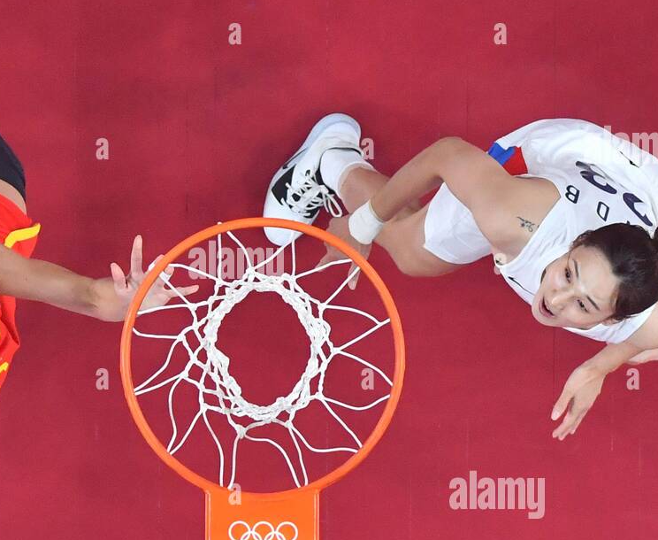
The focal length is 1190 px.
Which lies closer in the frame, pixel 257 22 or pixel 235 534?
pixel 235 534

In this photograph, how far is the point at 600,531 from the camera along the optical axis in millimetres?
4970

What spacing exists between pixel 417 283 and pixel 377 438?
4.43 ft

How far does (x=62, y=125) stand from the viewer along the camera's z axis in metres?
4.81

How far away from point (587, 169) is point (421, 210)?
663mm

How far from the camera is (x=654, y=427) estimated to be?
16.4 feet

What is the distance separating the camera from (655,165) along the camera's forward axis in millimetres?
4491

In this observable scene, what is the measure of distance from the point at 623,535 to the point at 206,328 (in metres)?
1.92

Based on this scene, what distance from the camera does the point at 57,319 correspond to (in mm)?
4815

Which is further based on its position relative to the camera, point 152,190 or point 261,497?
point 152,190

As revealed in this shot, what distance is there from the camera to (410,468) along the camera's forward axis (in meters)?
4.92

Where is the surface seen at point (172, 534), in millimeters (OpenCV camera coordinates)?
(-644, 1085, 4840)

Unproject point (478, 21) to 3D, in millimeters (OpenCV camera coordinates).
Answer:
(600, -1003, 4927)

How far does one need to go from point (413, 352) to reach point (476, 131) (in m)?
0.93

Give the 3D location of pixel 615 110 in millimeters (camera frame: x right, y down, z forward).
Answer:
(1155, -644, 4951)

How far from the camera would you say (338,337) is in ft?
15.9

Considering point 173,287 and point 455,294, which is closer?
point 173,287

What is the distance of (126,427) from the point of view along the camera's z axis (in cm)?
483

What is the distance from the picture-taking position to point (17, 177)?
14.9 ft

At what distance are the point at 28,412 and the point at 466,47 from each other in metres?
2.32

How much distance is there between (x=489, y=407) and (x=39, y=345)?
186 centimetres
